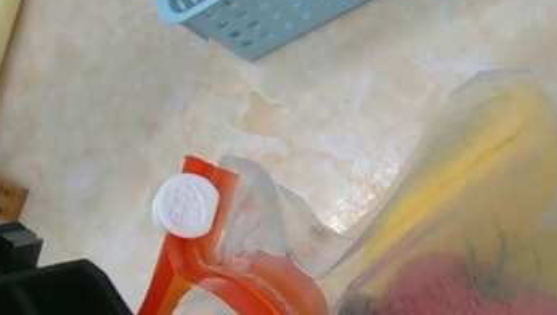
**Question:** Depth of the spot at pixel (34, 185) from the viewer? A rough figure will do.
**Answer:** About 59 cm.

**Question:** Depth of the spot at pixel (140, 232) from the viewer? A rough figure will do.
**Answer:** About 52 cm.

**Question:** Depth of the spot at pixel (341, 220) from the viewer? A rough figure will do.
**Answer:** About 45 cm.

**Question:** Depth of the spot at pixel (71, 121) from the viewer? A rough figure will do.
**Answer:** About 59 cm.

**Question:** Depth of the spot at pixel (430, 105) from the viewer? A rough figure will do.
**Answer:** About 44 cm.

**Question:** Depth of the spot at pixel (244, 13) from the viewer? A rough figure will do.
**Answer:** About 46 cm.

